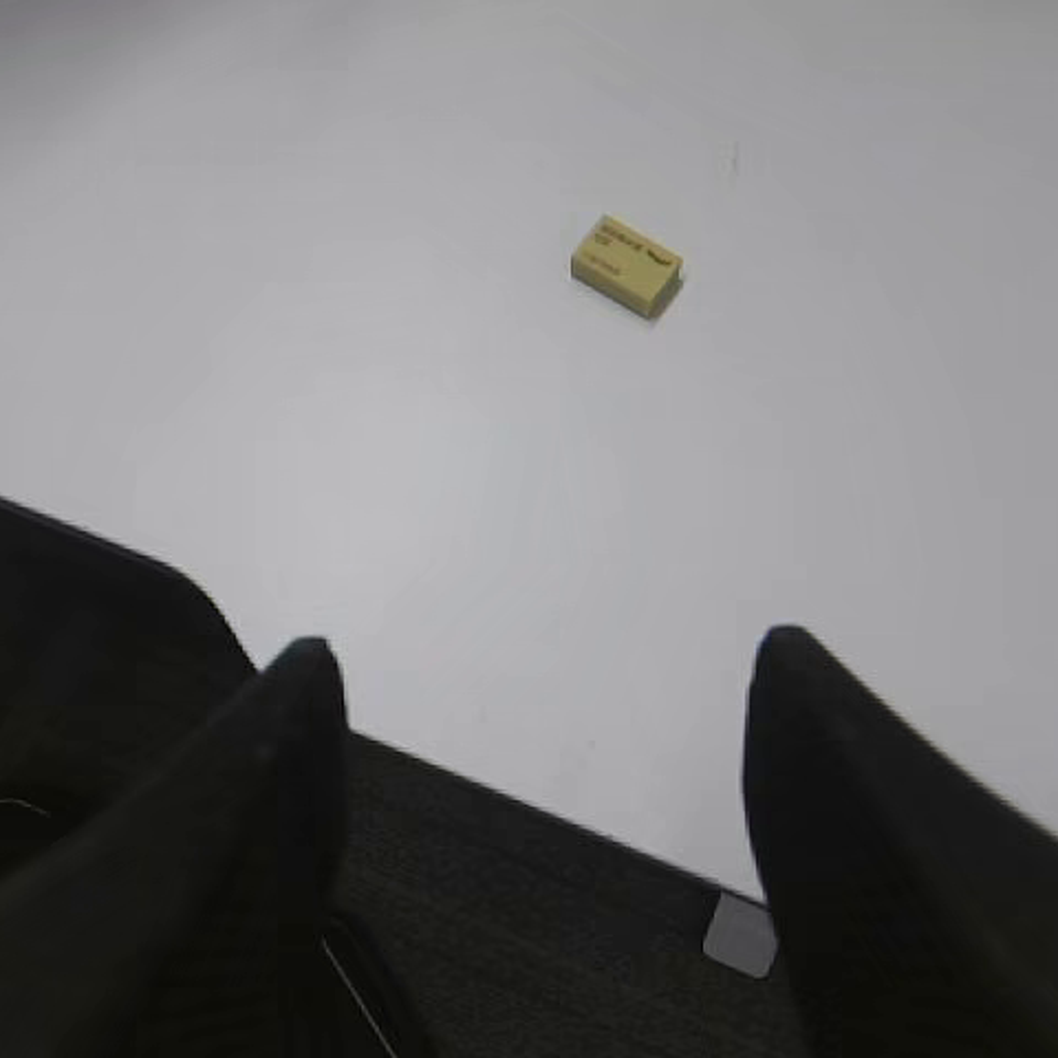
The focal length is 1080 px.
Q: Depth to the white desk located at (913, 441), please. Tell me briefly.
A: The white desk located at (913, 441) appears at a camera distance of 35.0 cm.
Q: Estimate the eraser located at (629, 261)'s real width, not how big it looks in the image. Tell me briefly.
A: In reality, the eraser located at (629, 261) is 2.4 cm wide.
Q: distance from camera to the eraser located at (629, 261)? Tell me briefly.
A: The range from the camera to the eraser located at (629, 261) is 36.0 cm.
